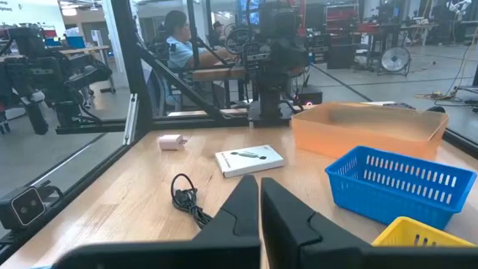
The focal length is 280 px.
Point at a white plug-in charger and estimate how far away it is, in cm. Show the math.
Position in the image: (172, 142)
Opposite edges: (158, 142), (185, 142)
Size in pixels = 185 - 158 = 27 px
Real size ≈ 6.1 cm
Distance from the camera = focal length × real size / size in pixels = 280 × 6.1 / 27 = 63.3 cm
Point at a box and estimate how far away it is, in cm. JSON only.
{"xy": [391, 129], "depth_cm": 60.7}
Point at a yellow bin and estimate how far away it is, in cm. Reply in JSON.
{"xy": [406, 232], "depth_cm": 27.0}
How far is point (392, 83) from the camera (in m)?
4.036
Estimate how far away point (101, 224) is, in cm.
39.5
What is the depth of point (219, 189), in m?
0.461
